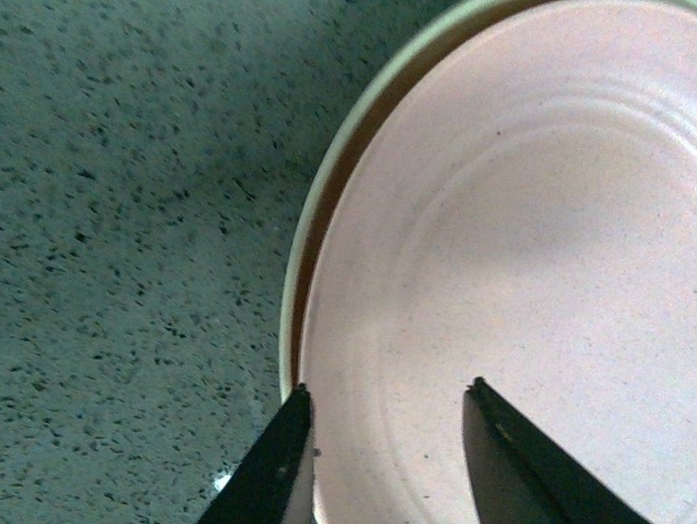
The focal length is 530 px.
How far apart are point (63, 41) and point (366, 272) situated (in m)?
0.105

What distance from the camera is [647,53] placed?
17.1cm

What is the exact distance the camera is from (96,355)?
145 millimetres

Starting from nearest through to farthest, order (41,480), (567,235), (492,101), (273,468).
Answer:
(273,468) < (41,480) < (492,101) < (567,235)

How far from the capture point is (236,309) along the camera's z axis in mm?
159

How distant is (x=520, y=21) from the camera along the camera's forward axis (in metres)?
0.145

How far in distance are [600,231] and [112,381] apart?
0.169m

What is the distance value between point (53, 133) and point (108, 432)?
0.279 ft

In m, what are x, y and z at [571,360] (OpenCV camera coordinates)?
(0.079, 0.035, 0.184)

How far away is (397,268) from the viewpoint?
16.1cm

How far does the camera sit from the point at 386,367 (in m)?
0.161

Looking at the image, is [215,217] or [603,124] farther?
[603,124]

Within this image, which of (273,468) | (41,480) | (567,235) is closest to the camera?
(273,468)

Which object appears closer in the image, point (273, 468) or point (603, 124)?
point (273, 468)

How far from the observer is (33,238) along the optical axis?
0.458ft

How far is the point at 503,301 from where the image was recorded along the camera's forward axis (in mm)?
175

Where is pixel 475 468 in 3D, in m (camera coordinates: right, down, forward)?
(0.023, 0.037, 0.092)

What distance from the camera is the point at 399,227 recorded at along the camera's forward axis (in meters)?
0.160

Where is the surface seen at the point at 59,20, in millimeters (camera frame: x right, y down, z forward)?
(-78, -65, 142)

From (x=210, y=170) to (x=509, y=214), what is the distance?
97 mm

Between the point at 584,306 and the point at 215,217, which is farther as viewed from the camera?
the point at 584,306

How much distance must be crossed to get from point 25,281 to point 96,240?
2.1 cm

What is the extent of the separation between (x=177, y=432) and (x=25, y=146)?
0.091m
